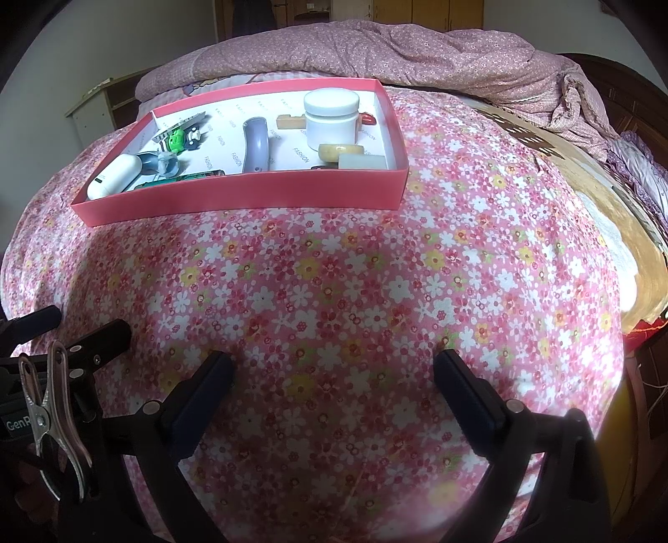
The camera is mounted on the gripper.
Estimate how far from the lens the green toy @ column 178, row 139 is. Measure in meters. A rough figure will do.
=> 0.18 m.
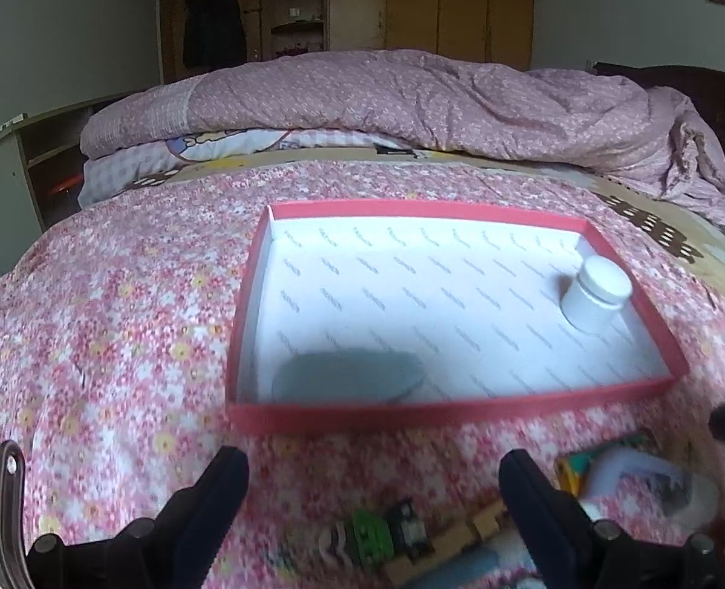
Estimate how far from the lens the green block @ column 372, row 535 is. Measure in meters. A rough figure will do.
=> 0.12 m.
